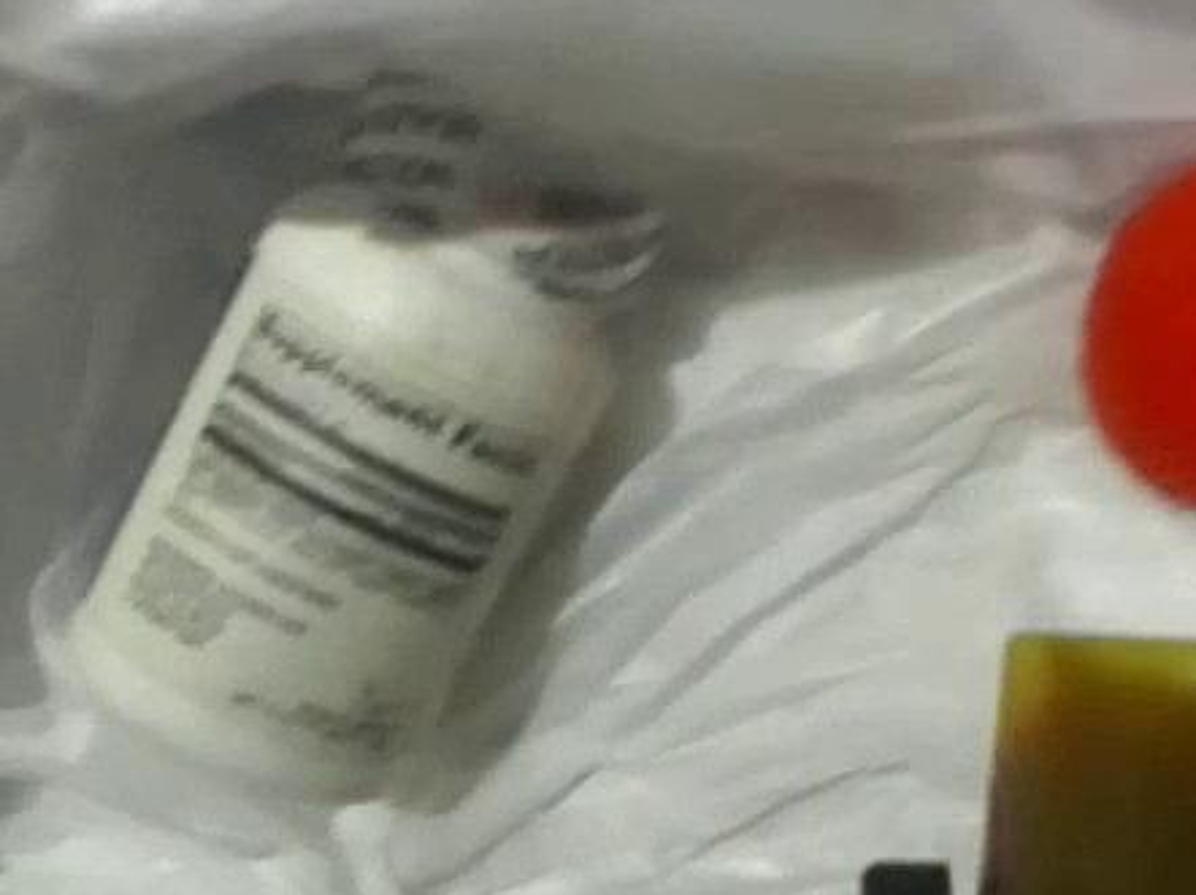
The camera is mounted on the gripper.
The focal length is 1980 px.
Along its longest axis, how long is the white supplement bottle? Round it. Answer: 7 centimetres
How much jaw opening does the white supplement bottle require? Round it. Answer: 4 centimetres
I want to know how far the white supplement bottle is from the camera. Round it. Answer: 23 centimetres
